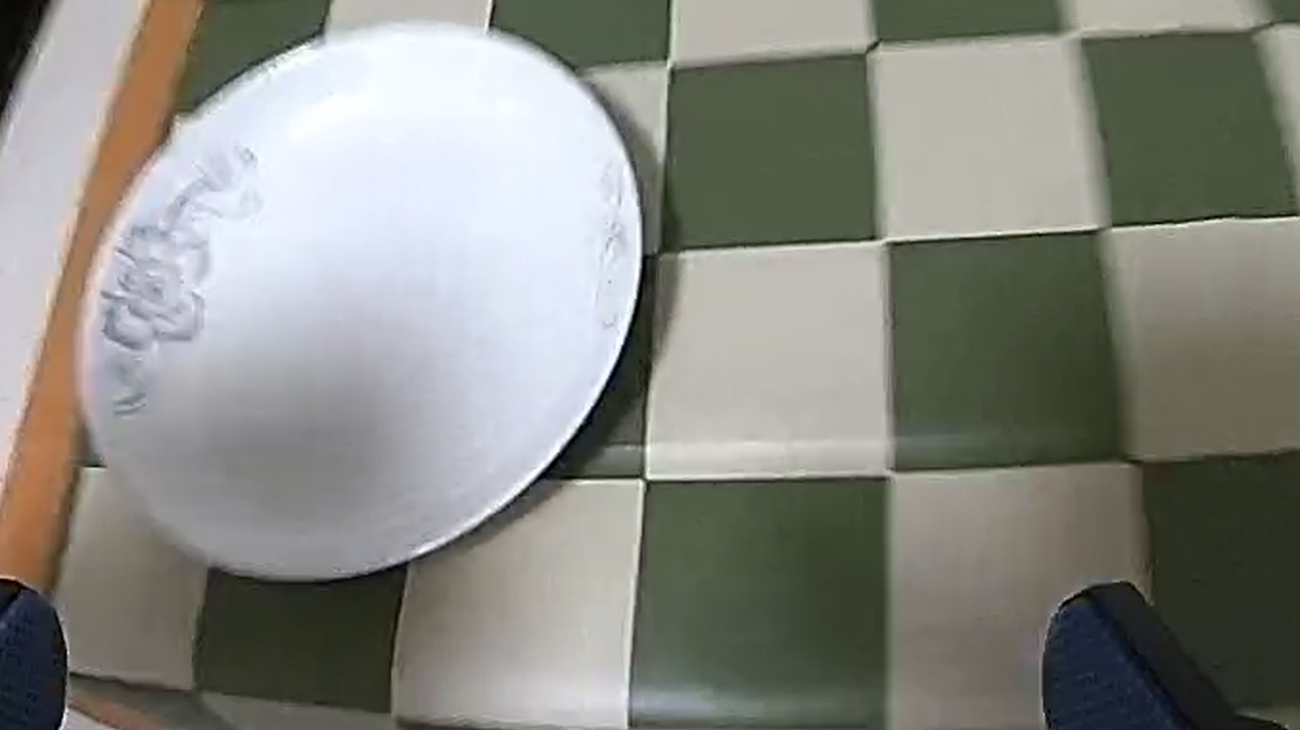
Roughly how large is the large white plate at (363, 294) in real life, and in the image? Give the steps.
Physical span ≈ 20.7 cm
Opposite edges: (175, 538), (548, 58)
Span in the image = √((548 − 175)² + (538 − 58)²) = 608 px
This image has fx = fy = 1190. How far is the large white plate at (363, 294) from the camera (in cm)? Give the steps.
Distance = focal length × physical span ÷ span in the image = 1190 × 20.7 ÷ 608 = 40.5 cm
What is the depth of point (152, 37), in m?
0.521
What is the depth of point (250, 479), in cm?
39.0
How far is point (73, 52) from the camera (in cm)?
53.6
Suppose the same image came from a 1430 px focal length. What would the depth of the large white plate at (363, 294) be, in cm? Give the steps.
Distance = focal length × physical span ÷ span in the image = 1430 × 20.7 ÷ 608 = 48.7 cm
